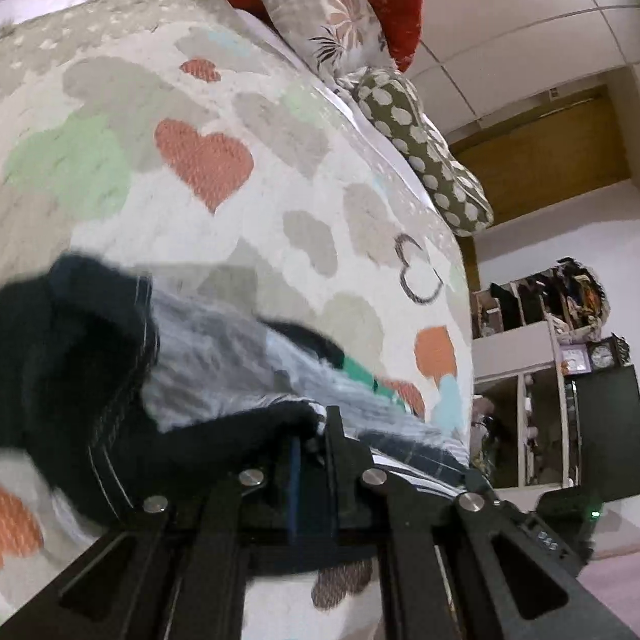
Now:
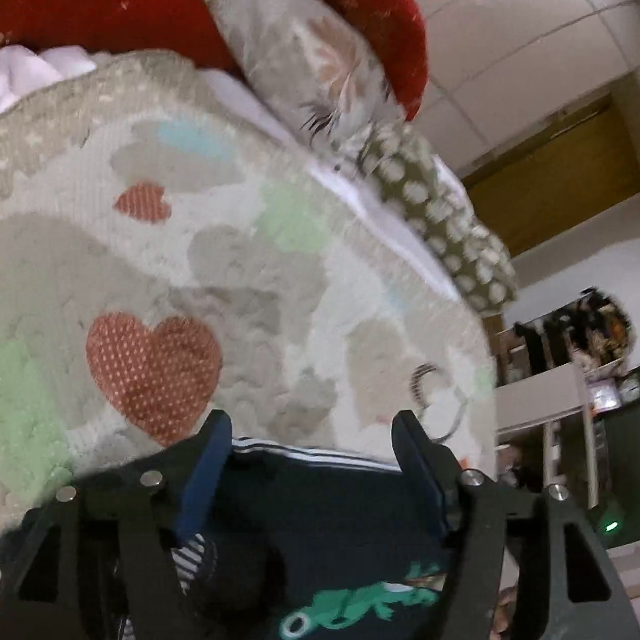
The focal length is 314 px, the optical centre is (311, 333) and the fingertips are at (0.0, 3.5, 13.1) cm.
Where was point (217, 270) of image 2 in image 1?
[251, 116]
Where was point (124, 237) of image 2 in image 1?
[186, 84]
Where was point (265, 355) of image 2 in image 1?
[283, 174]
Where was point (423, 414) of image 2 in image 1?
[406, 271]
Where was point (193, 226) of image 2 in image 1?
[235, 89]
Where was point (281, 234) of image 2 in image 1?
[295, 110]
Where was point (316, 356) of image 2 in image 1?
[320, 190]
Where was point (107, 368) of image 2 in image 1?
[168, 146]
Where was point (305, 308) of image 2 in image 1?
[312, 158]
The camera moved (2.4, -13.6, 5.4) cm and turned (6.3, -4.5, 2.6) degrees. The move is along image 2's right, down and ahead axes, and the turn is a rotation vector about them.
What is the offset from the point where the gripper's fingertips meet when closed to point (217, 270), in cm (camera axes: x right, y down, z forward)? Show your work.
Match in image 1: (251, 116)
Lens distortion: too large to triangulate
Estimated depth ≈ 22.7 cm
Right of the camera ≈ -7.2 cm
Down from the camera ≈ -4.8 cm
From the fingertips = (right, down, depth) − fingertips = (-7.2, -4.8, 22.7) − (0.0, 3.5, 13.1) = (-7.2, -8.3, 9.6) cm
Would the fingertips close on that exact spot? no
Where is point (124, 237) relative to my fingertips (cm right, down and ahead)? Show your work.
Match in image 1: (186, 84)
Lens distortion: too large to triangulate
Estimated depth ≈ 18.6 cm
Right of the camera ≈ -13.3 cm
Down from the camera ≈ -6.8 cm
From the fingertips = (right, down, depth) − fingertips = (-13.3, -6.8, 18.6) − (0.0, 3.5, 13.1) = (-13.3, -10.3, 5.5) cm
Would the fingertips close on that exact spot? no
